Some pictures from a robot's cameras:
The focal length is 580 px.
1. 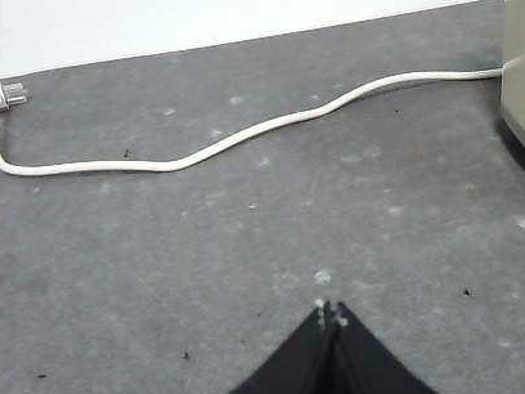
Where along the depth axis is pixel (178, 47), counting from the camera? Estimated at 722 mm.
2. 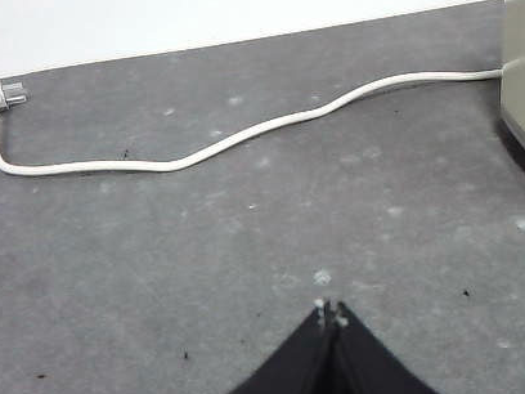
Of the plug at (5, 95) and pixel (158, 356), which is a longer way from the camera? The plug at (5, 95), it's more distant.
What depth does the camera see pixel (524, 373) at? About 241 mm.
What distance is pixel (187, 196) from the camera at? 424 mm or so.
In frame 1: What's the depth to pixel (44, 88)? I'd estimate 681 mm.
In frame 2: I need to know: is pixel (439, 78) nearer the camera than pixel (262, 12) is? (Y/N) Y
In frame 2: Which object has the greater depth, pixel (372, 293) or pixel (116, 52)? Farther: pixel (116, 52)
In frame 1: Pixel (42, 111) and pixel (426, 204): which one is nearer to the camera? The closer one is pixel (426, 204).
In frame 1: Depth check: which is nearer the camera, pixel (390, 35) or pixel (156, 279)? Pixel (156, 279) is closer to the camera.
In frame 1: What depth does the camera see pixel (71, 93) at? Somewhere near 650 mm.
